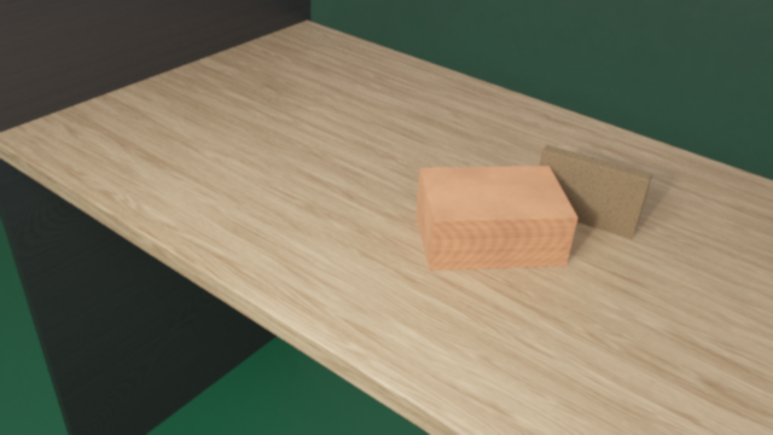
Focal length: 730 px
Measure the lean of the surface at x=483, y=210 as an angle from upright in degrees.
90°
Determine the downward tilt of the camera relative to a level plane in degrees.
35°
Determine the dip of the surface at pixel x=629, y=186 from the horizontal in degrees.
90°
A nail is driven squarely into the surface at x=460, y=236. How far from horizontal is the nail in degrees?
0°
